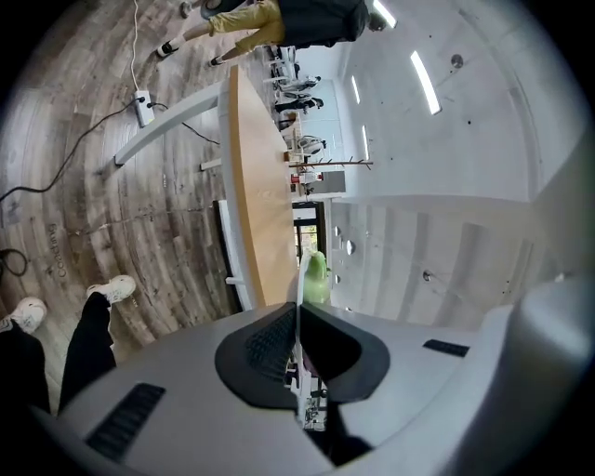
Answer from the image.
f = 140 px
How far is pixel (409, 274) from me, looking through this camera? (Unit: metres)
3.441 m.
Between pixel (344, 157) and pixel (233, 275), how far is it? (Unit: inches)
228.0 in.
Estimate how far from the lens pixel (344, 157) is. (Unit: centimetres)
510.1 cm.
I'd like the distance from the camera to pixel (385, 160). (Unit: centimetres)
409.6 cm.
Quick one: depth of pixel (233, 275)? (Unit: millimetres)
1504 mm.
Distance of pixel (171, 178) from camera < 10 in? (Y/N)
N.
